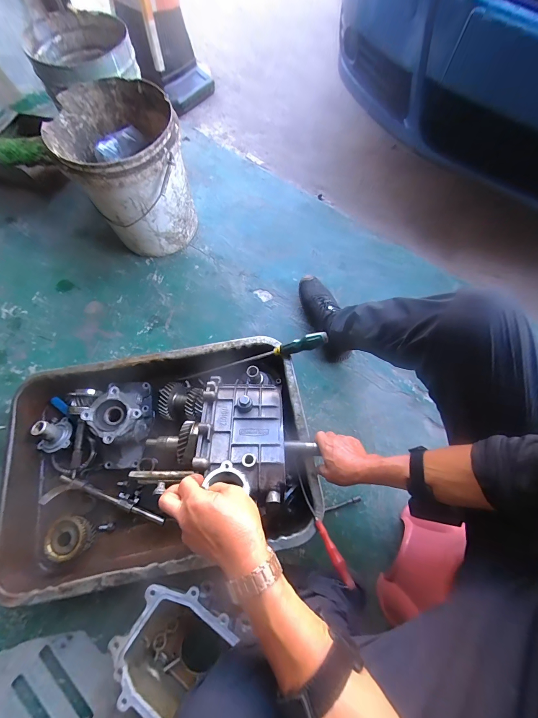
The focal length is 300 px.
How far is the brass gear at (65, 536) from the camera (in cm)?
61.2
